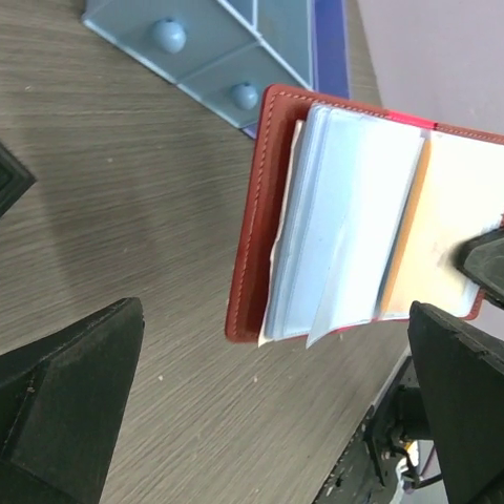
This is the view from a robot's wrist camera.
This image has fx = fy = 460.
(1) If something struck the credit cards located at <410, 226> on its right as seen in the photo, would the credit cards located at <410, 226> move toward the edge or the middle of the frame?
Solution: the middle
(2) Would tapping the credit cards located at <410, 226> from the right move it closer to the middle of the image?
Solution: yes
